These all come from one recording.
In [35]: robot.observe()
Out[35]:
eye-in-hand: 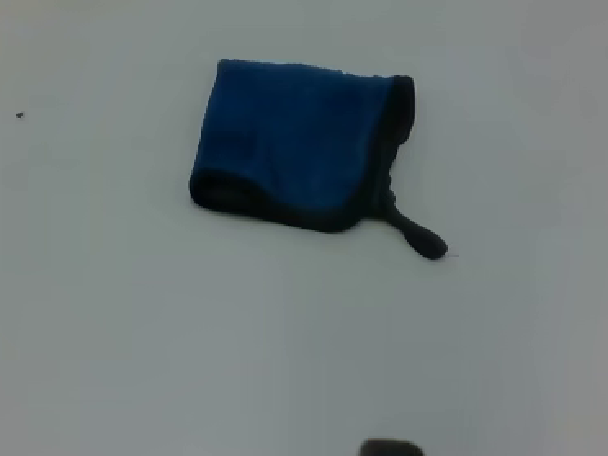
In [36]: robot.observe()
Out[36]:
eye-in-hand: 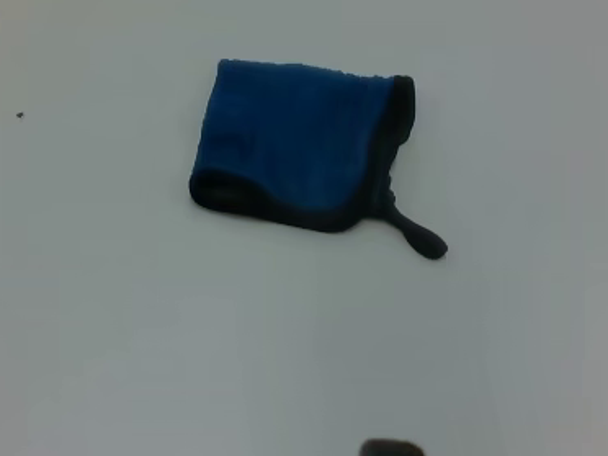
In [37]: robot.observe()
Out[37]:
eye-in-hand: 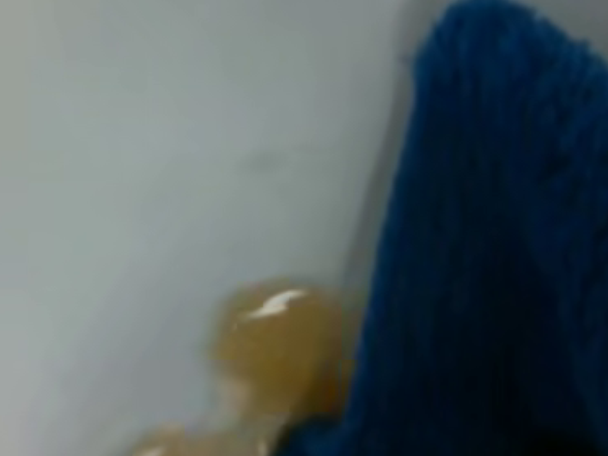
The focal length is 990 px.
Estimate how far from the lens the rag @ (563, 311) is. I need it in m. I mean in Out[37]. The camera is 0.113 m from the rag @ (563, 311).
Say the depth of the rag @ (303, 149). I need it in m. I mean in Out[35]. Roughly 0.559 m.
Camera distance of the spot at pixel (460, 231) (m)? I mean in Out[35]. Looks like 0.553 m.
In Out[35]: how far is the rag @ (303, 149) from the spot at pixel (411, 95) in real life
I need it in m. approx 0.074 m
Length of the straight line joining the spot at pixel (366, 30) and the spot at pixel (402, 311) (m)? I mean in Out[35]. It's about 0.198 m.
